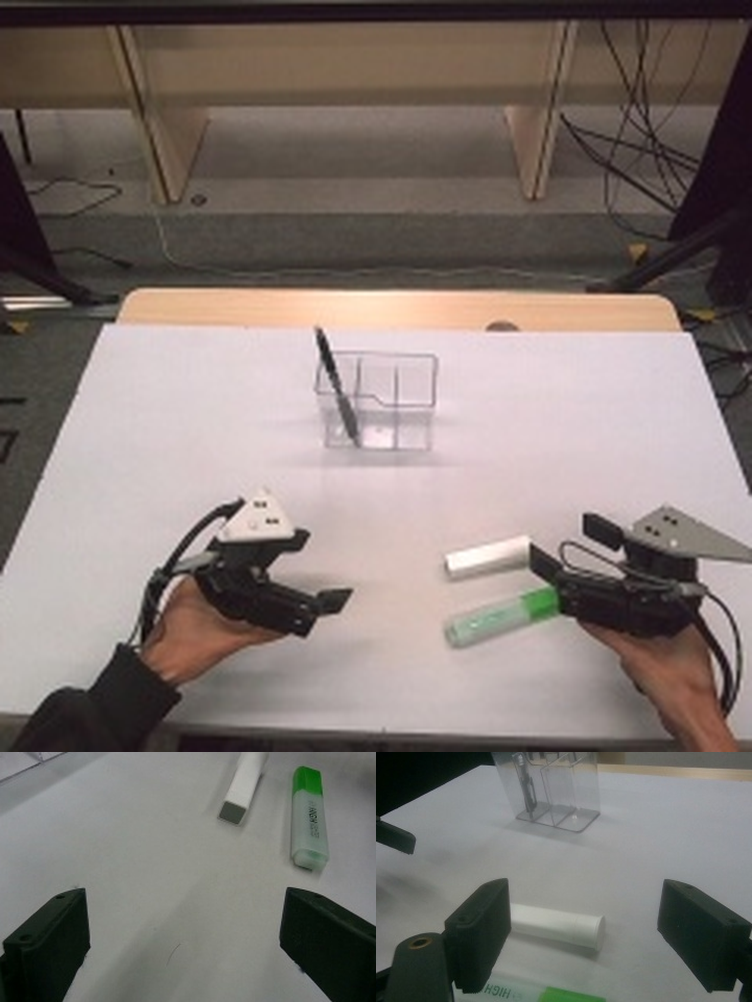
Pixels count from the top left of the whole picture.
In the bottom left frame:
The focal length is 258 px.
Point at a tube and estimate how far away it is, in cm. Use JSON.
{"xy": [242, 779], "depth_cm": 20.8}
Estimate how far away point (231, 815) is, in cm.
20.2
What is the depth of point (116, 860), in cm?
17.3
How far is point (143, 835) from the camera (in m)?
0.189
